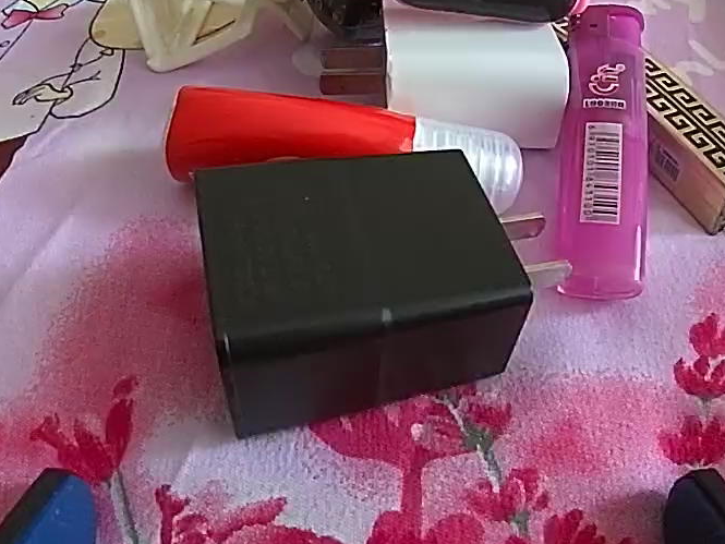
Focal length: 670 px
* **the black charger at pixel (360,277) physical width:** 5.0 cm.
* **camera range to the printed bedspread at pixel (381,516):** 10.3 cm.
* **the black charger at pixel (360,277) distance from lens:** 10.3 cm.
